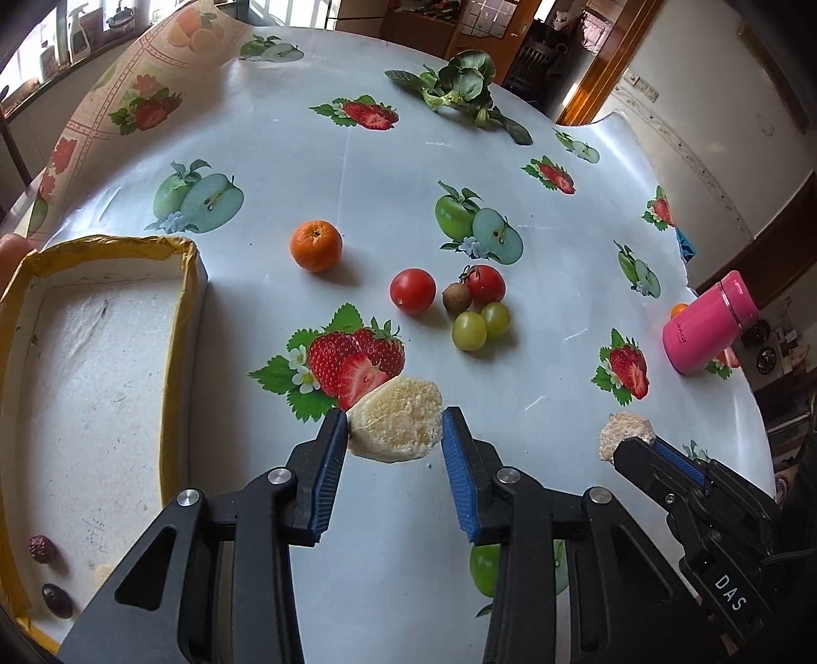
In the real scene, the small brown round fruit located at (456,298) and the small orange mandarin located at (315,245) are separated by 102 mm, point to point.
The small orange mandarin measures 35 mm across.
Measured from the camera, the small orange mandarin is 193 mm away.
